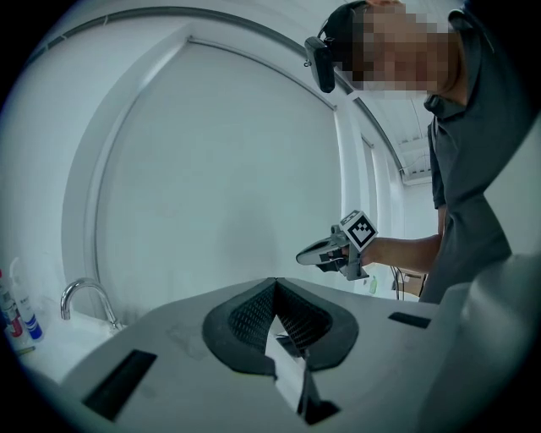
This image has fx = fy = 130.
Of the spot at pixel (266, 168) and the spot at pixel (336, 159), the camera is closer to the spot at pixel (266, 168).
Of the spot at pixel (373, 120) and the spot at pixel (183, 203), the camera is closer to the spot at pixel (183, 203).
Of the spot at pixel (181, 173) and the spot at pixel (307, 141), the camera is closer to the spot at pixel (181, 173).
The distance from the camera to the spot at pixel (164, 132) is 408mm.
